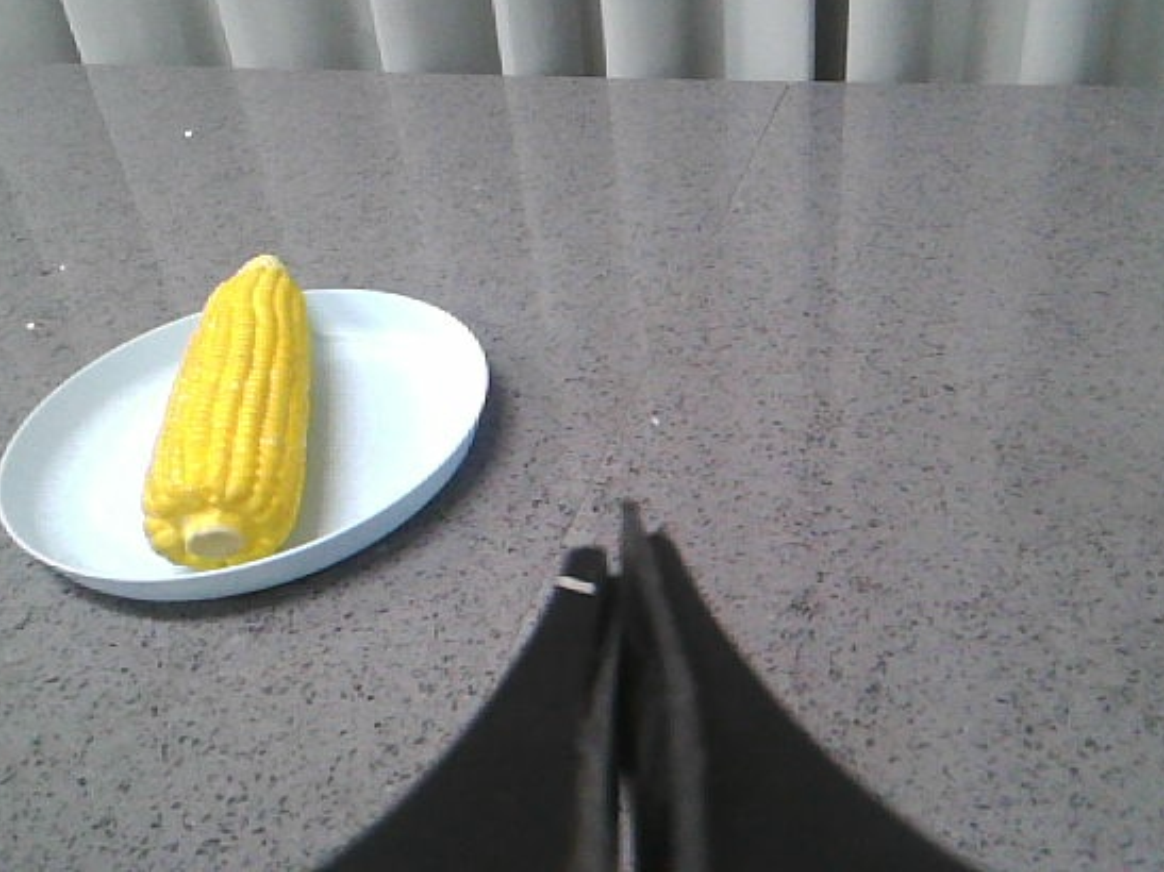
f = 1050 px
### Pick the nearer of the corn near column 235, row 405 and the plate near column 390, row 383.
That would be the corn.

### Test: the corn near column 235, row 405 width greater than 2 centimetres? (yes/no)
Yes.

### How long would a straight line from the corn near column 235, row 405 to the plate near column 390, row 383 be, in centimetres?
That's roughly 8.7 centimetres.

